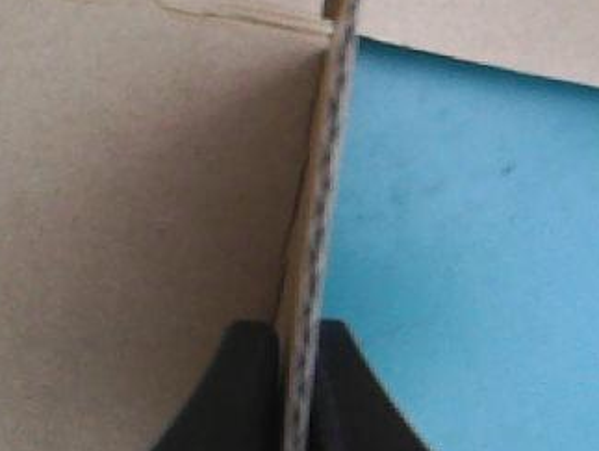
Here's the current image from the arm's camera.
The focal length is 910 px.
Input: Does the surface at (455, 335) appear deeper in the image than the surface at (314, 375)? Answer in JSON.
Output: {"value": true}
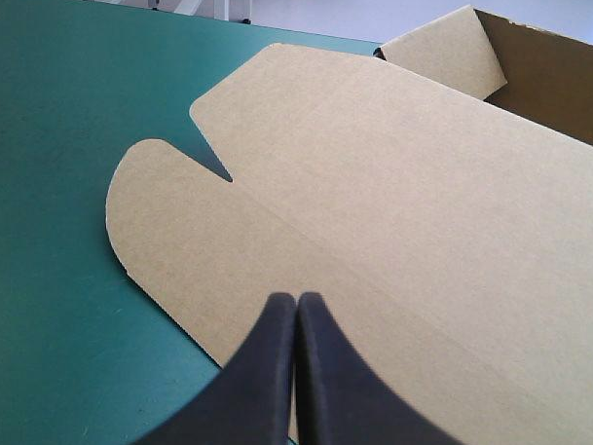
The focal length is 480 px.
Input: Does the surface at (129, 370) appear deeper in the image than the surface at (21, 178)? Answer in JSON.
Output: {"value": false}
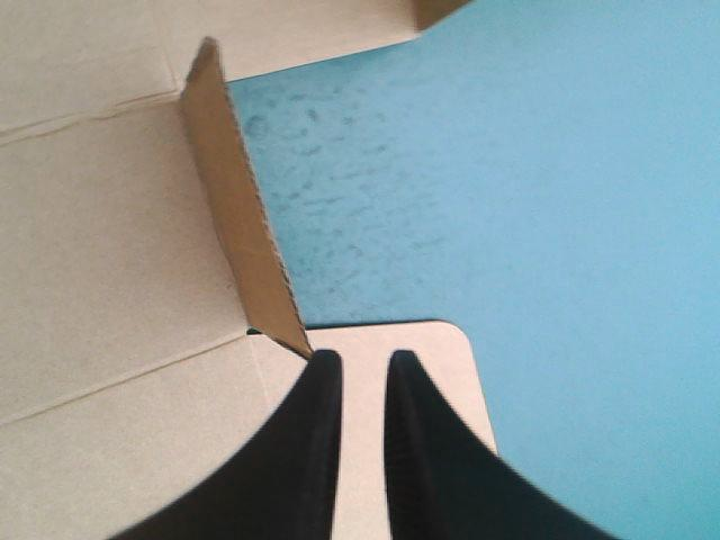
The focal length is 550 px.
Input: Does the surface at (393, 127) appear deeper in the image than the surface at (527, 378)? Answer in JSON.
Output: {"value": false}
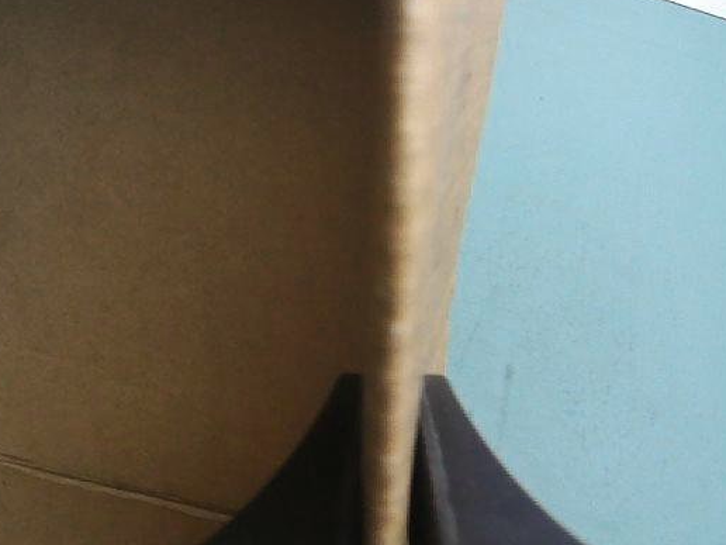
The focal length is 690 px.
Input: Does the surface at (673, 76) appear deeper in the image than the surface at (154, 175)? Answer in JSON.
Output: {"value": true}
